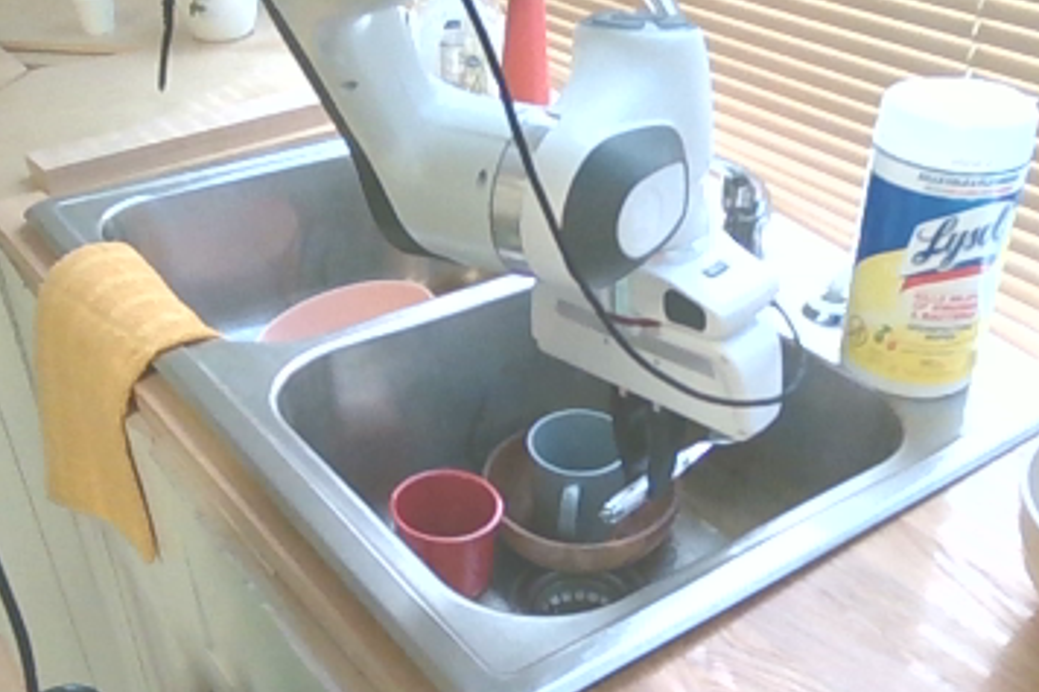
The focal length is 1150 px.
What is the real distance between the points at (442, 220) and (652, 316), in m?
0.151
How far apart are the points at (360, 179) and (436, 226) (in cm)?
5.4
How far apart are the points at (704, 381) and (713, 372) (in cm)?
0.9
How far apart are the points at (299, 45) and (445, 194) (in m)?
0.111
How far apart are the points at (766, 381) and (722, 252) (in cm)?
8.5
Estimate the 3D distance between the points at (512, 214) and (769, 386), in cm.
21.3
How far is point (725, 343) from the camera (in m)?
0.703
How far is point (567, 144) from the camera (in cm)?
60.0
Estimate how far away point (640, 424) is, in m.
0.824
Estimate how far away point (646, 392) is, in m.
0.787
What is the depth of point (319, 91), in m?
0.601
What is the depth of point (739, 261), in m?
0.722
